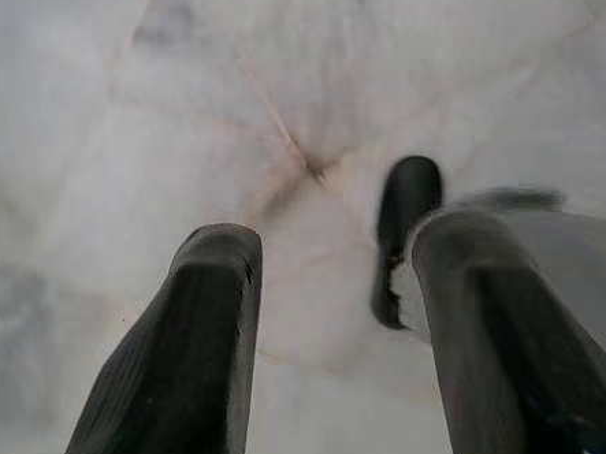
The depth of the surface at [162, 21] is 62.3cm.
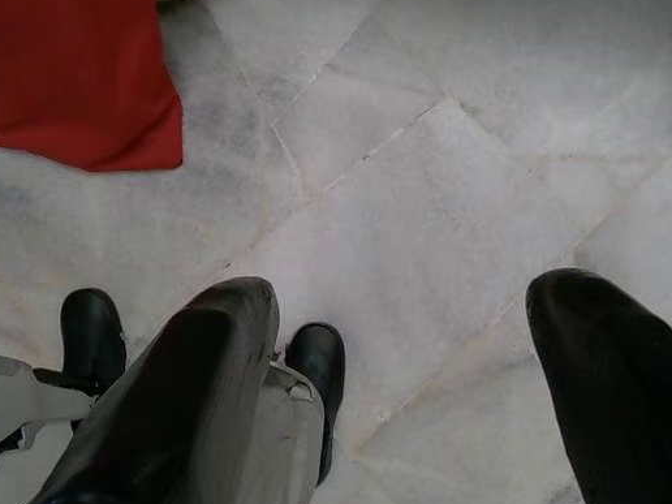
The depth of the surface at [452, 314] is 63.4cm.
